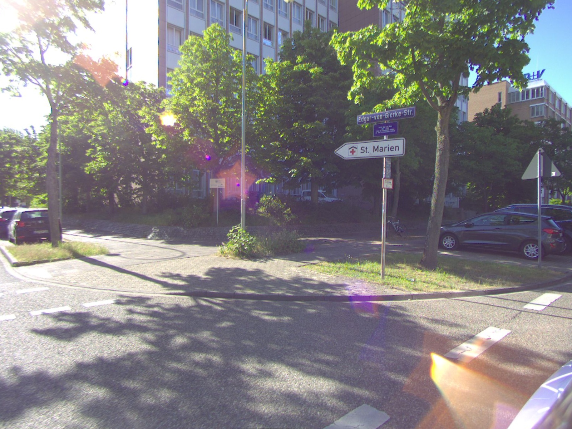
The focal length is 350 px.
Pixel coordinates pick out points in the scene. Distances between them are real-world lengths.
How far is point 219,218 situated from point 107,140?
10913 millimetres

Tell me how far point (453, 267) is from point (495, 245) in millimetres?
4545

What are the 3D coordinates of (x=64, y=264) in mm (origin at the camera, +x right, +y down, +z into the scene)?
(-5948, 1295, 9275)

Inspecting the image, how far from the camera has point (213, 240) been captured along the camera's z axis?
47.8ft

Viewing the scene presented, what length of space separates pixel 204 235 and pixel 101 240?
4.66 m

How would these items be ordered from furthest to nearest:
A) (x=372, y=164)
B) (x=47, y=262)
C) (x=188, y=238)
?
1. (x=372, y=164)
2. (x=188, y=238)
3. (x=47, y=262)

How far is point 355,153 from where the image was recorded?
24.4 feet

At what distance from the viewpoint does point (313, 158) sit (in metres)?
16.7

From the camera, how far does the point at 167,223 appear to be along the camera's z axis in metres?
16.3

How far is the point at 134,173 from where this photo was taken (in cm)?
2016

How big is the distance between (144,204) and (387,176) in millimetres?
14016

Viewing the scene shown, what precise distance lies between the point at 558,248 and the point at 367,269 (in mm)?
7133

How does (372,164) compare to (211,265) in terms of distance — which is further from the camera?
(372,164)

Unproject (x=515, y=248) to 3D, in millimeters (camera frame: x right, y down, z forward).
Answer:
(7600, 1099, 12163)

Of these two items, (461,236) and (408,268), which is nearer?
(408,268)

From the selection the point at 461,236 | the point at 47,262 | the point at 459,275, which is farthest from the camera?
the point at 461,236

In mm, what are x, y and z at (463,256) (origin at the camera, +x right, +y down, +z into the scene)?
(5032, 1154, 10362)

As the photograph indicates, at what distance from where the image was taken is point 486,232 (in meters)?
12.5

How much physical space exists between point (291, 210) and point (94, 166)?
10879mm

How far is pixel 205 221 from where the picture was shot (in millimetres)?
15965

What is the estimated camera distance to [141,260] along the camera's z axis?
9527 mm

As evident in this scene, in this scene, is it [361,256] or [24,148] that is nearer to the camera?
[361,256]

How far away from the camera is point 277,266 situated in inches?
340
